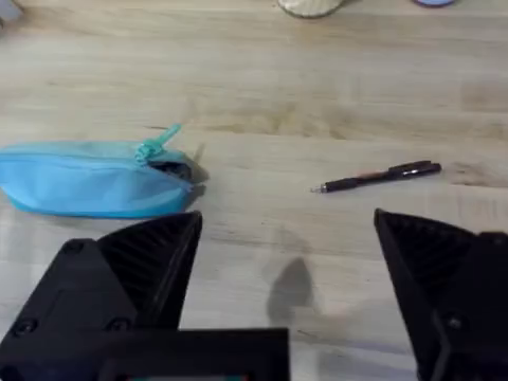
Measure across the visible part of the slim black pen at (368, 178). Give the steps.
Real size ≈ 14.3 cm
Endpoints: (312, 190), (441, 164)
Apparent size = √((441 - 312)² + (190 - 164)²) = 132 px
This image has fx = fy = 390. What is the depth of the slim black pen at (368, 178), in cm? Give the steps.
Depth = focal length × real size / apparent size = 390 × 14.3 / 132 = 42.2 cm
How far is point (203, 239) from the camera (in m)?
0.435
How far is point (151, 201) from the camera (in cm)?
41.8
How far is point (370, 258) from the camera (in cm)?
40.8
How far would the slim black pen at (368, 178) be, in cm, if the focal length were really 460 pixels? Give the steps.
Depth = focal length × real size / apparent size = 460 × 14.3 / 132 = 49.8 cm
